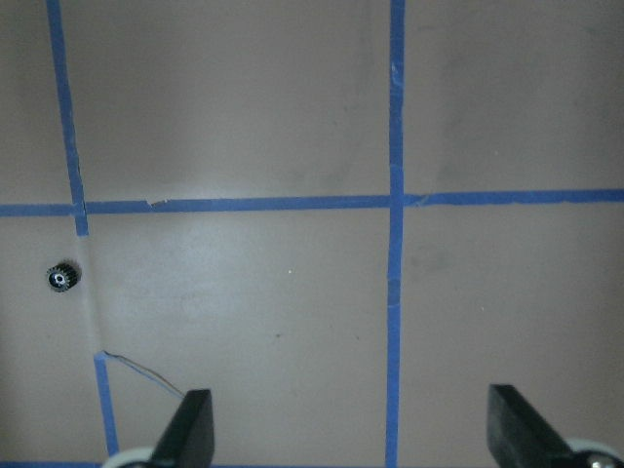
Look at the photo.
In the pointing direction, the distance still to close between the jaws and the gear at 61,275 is 20.4 cm.
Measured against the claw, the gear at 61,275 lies left.
